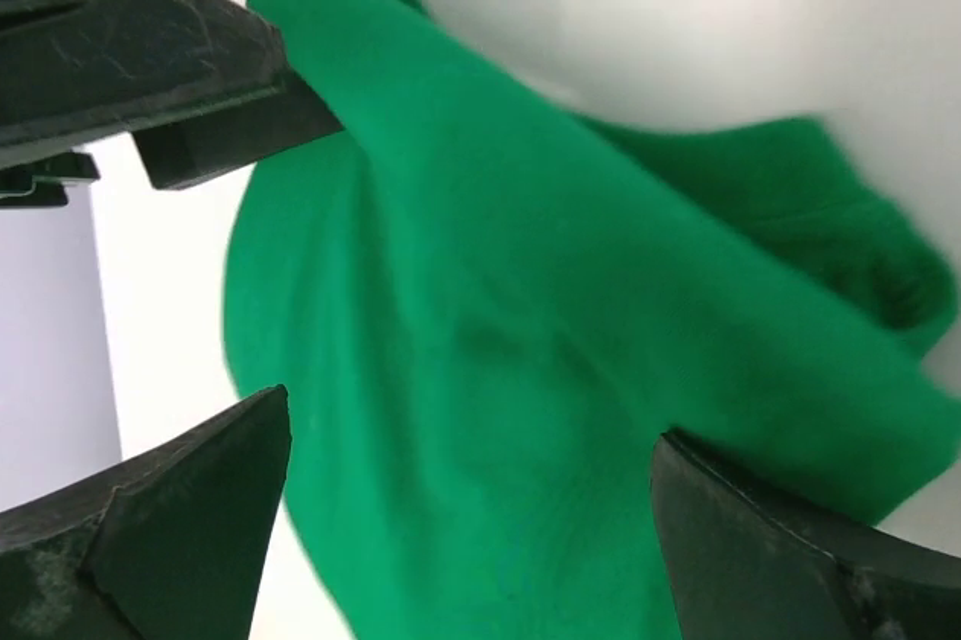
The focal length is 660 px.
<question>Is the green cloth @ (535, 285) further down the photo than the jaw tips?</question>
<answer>no</answer>
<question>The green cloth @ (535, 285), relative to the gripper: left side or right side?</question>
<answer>right</answer>
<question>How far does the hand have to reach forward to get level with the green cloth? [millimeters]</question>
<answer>31 millimeters</answer>
